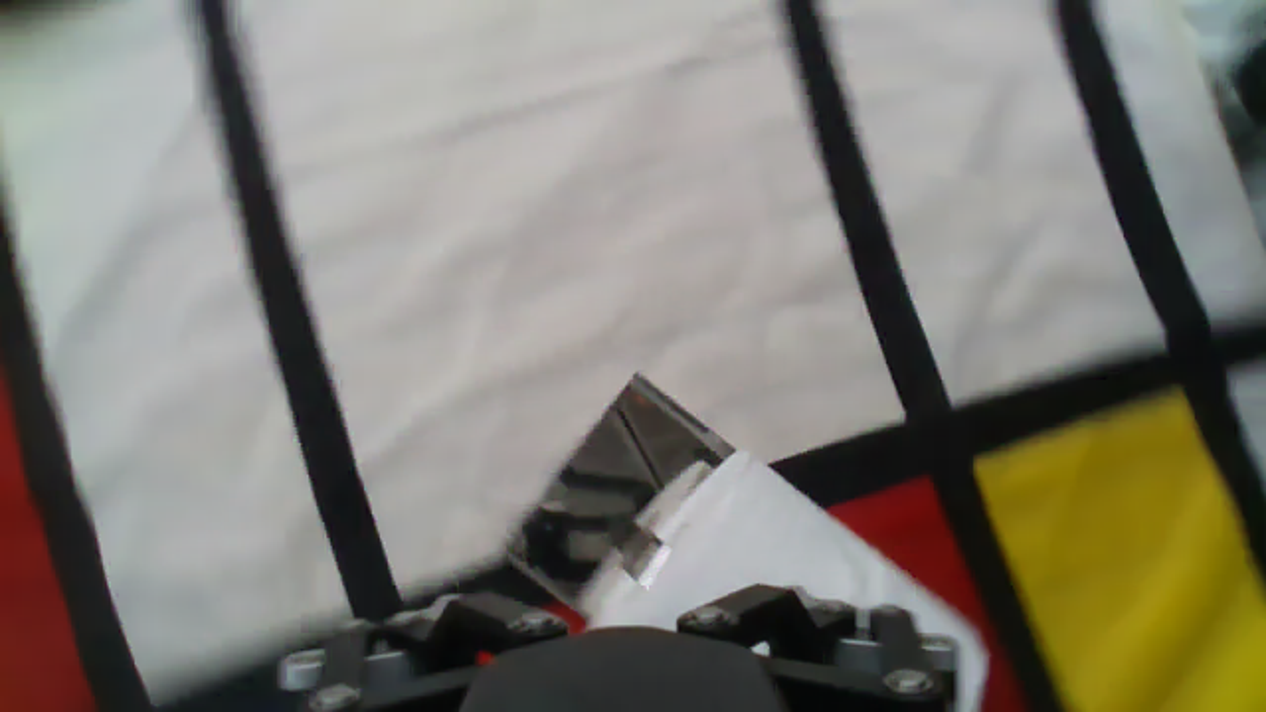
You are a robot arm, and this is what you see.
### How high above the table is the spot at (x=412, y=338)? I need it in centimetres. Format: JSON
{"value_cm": 0.0}

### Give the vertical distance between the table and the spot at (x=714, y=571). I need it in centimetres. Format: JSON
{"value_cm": 10.2}

